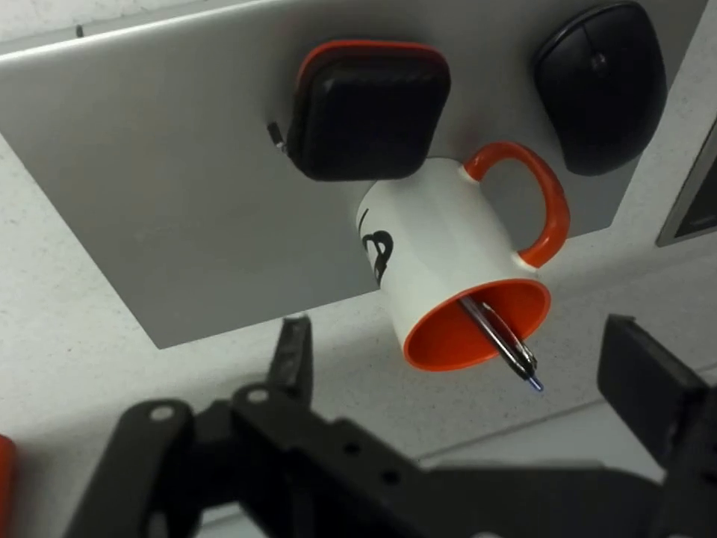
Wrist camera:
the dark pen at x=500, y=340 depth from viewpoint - 31.3 centimeters
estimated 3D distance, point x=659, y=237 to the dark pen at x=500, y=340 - 27.5 centimeters
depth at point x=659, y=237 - 49.9 centimeters
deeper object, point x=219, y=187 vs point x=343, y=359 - point x=343, y=359
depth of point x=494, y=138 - 33.0 centimeters
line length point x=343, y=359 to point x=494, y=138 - 26.3 centimeters
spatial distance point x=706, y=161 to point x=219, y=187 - 36.9 centimeters
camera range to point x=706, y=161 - 42.7 centimeters
